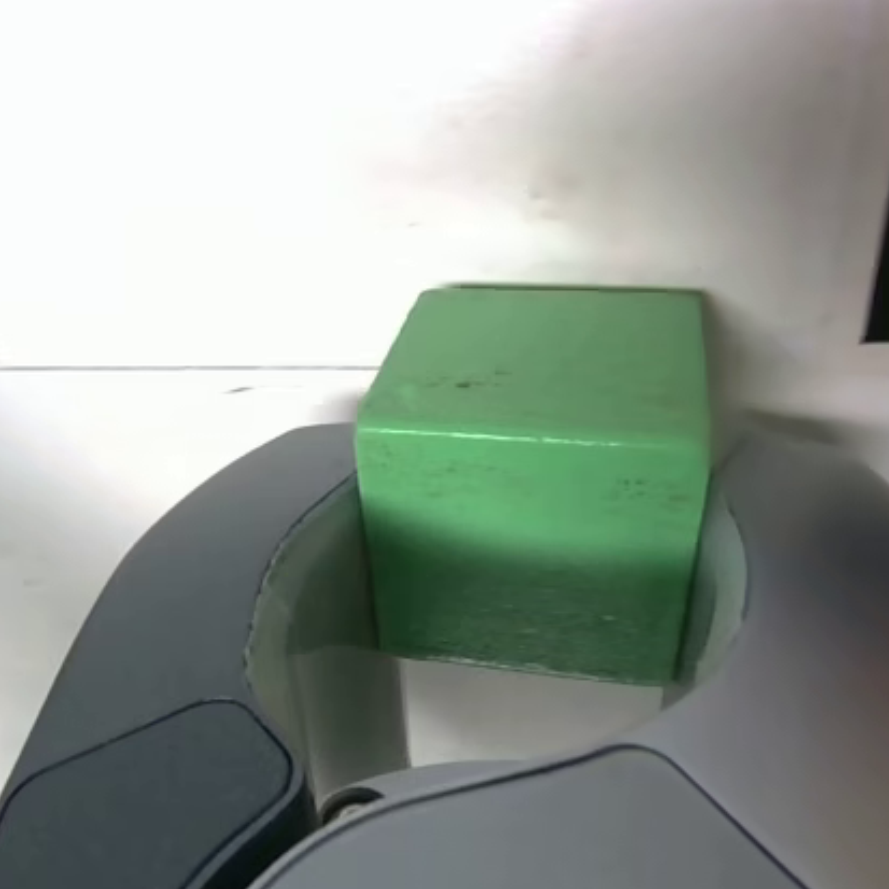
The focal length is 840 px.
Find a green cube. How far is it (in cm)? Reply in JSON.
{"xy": [532, 420], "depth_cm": 9.6}
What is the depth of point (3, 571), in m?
0.214
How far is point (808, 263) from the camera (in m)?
0.118
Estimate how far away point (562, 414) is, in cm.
9.6
